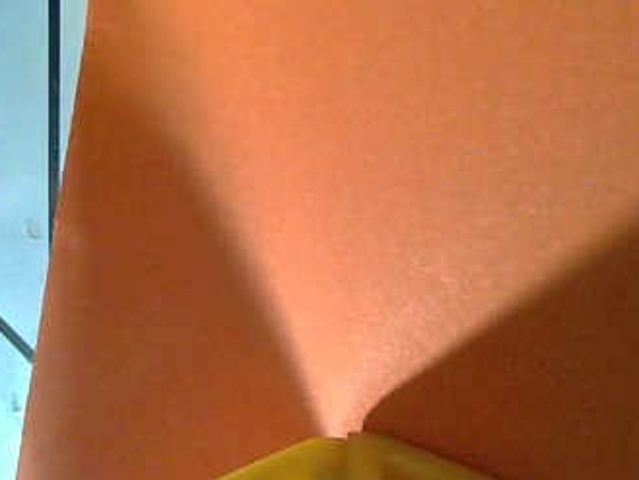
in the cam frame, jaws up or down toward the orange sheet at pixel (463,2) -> Move up in the image.
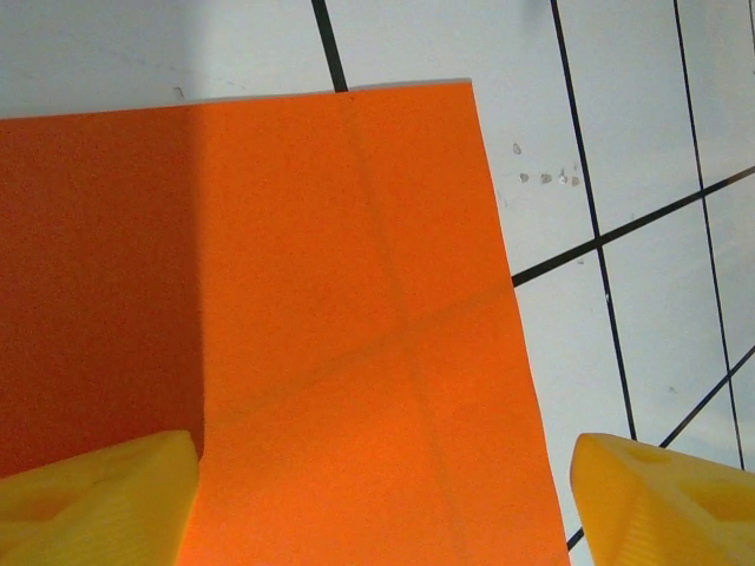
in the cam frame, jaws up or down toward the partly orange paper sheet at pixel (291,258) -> Move up in the image.
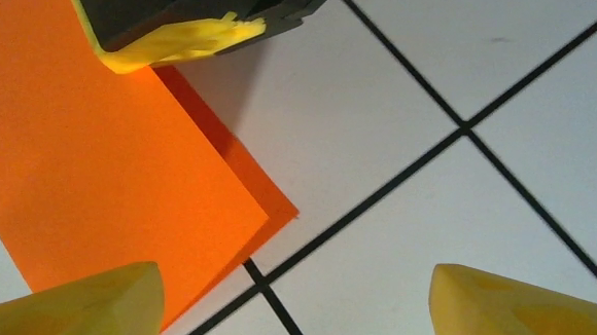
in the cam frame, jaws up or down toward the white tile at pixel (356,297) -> Move down in the image.
